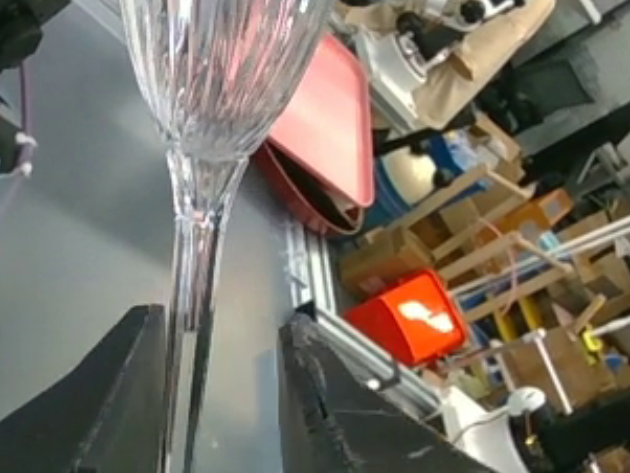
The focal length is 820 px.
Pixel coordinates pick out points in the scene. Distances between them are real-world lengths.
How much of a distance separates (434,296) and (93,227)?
2.386 metres

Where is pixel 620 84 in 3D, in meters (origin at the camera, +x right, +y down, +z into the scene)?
(1.576, -0.793, 4.467)

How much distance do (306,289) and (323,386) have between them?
0.832m

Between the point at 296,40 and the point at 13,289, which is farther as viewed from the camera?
the point at 13,289

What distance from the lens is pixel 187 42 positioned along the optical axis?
120 millimetres

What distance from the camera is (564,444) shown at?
96.6cm

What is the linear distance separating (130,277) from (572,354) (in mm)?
2375

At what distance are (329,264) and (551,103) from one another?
12.163 feet

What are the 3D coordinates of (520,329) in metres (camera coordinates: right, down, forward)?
(0.866, 0.398, 3.646)

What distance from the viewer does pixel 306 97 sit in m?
1.071

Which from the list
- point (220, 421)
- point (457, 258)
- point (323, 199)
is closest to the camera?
point (220, 421)

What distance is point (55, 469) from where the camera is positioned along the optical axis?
0.075 metres

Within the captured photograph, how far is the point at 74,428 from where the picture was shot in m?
0.088

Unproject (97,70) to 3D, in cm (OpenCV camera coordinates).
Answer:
(-21.8, -16.6, 79.5)

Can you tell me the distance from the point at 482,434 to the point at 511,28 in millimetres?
864

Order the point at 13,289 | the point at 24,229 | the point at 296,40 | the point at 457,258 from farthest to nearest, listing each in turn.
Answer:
the point at 457,258, the point at 24,229, the point at 13,289, the point at 296,40

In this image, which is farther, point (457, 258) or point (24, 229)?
point (457, 258)

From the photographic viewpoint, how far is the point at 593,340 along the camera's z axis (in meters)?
3.294

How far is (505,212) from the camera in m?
3.566

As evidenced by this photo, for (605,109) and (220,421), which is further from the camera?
(605,109)

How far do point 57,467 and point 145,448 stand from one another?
40 mm

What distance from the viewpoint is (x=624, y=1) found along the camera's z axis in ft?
14.847

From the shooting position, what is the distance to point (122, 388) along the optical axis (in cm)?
10.0
